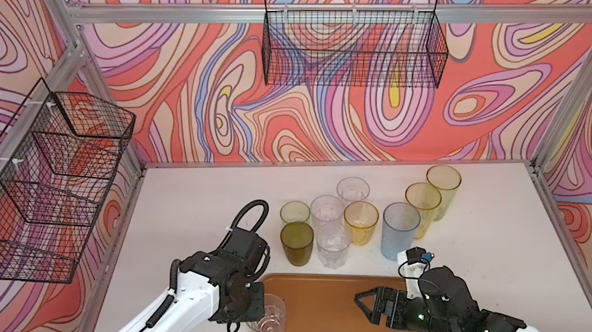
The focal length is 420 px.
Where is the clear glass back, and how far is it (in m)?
(351, 188), 1.125 m
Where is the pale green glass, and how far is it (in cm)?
(291, 211), 103.8 cm
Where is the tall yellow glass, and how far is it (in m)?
(425, 198), 1.043 m
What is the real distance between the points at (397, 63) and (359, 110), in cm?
16.3
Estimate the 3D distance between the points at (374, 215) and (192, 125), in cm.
56.5
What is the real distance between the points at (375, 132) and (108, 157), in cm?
69.5
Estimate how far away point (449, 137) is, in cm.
120.4
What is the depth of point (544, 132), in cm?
120.1
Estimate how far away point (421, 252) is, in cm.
76.1
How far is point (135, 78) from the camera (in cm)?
104.6
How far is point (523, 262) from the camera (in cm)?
102.7
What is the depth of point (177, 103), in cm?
111.5
